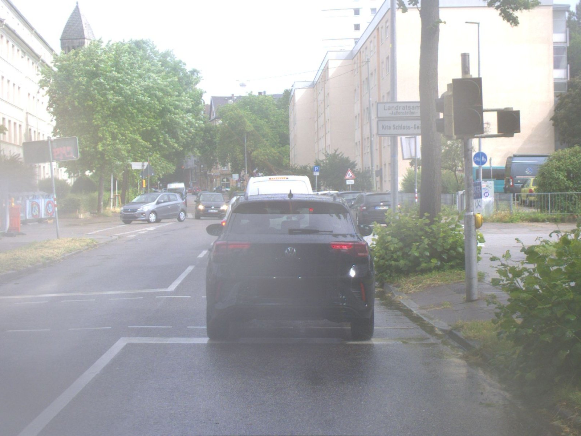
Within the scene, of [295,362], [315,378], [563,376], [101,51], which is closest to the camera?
[563,376]

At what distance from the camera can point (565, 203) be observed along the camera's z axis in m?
47.4

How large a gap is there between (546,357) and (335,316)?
11.3 ft

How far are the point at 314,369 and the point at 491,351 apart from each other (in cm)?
179

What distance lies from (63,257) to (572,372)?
22263mm

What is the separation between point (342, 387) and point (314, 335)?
2327mm

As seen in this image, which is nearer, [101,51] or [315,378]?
[315,378]

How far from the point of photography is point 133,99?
243 feet

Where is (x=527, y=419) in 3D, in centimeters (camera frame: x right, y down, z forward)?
(173, 146, 911)

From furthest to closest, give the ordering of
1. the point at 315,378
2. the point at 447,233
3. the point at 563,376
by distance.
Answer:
1. the point at 447,233
2. the point at 315,378
3. the point at 563,376

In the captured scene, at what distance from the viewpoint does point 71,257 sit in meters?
30.7

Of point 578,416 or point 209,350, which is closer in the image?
point 578,416

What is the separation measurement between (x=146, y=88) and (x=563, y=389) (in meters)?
66.6

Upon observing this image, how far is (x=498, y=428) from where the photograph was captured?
8.30 meters

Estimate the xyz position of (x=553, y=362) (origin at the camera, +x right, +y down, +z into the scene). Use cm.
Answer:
(192, 105, 913)

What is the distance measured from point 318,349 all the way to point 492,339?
5.72 feet

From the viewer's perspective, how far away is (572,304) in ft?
28.9

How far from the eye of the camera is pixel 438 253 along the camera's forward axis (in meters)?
20.2

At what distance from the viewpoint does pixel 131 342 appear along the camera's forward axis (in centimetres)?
1273

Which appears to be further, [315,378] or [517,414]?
[315,378]

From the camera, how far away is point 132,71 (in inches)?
2977

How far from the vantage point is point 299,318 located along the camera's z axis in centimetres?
1253

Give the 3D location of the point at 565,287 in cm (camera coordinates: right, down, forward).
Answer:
(210, 53, 954)
